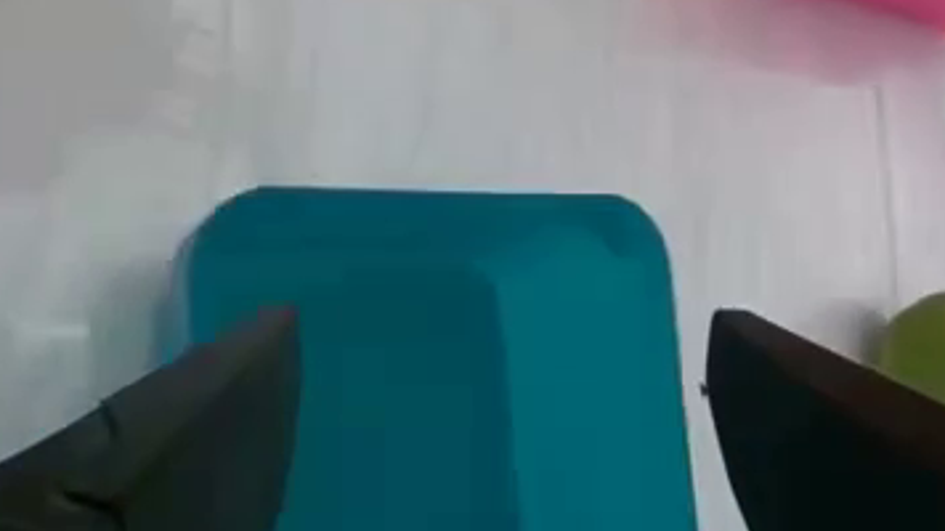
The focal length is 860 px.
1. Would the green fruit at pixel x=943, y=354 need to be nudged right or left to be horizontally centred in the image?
left
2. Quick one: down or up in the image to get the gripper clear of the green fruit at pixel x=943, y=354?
up
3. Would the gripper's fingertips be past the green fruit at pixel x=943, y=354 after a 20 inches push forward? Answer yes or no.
yes
